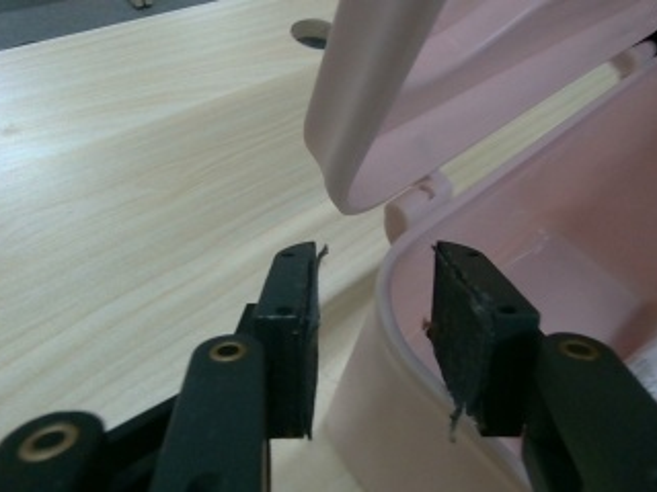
[request] Quick one: depth of the spot at pixel (111, 421)?
Options: 92.6 cm | 201.1 cm | 19.6 cm | 42.6 cm
[reply] 19.6 cm
[request] Find the depth of the spot at pixel (637, 296).
Options: 13.4 cm | 26.0 cm
[reply] 26.0 cm
[request] Quick one: the spot at pixel (130, 121) or the spot at pixel (261, 386), which is farther out from the camera?
Options: the spot at pixel (130, 121) | the spot at pixel (261, 386)
[reply] the spot at pixel (130, 121)
[request] I'd like the distance from the camera to the spot at pixel (37, 322).
Options: 21.6 cm | 8.0 cm | 35.5 cm | 13.1 cm
[reply] 21.6 cm
[request] Given the spot at pixel (224, 288) and the spot at pixel (456, 255), return the one farther from the camera.
Options: the spot at pixel (224, 288) | the spot at pixel (456, 255)
[reply] the spot at pixel (224, 288)
[request] need distance the spot at pixel (456, 255) to the spot at pixel (261, 386)
Options: 5.0 cm | 8.1 cm | 12.9 cm | 3.1 cm
[reply] 5.0 cm
[request] need distance the spot at pixel (224, 288) to the spot at pixel (111, 421)
Options: 2.1 cm | 8.0 cm | 4.1 cm | 1.1 cm
[reply] 8.0 cm
